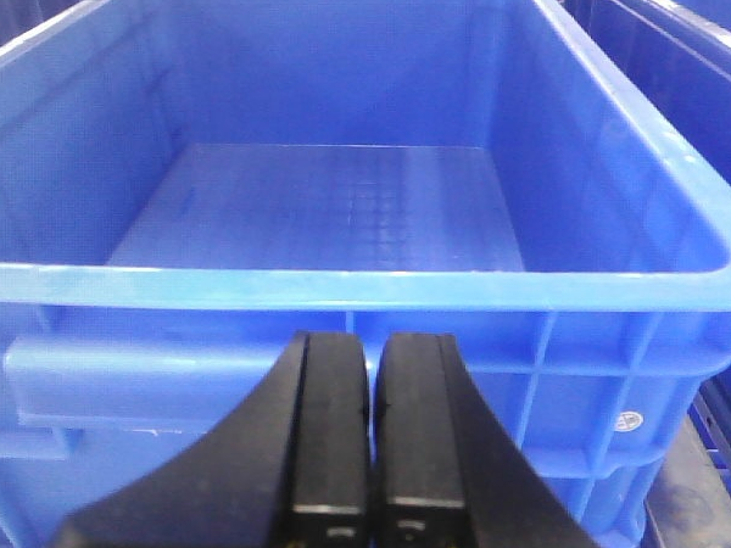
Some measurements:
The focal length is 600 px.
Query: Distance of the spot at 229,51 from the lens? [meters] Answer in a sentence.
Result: The camera sees the spot at 229,51 at a depth of 0.518 m.
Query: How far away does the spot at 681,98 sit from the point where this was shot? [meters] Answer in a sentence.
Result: From the lens, the spot at 681,98 is about 0.364 m away.
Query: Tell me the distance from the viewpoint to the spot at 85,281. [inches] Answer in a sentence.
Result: The spot at 85,281 lies at roughly 6.6 in from the camera.
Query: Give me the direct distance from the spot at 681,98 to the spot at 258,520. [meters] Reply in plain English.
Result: Straight-line distance, the spot at 681,98 to the spot at 258,520: 0.384 m.
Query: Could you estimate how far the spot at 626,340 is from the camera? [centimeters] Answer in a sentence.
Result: The spot at 626,340 lies at roughly 17.9 cm from the camera.
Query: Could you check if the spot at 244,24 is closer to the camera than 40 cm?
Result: No
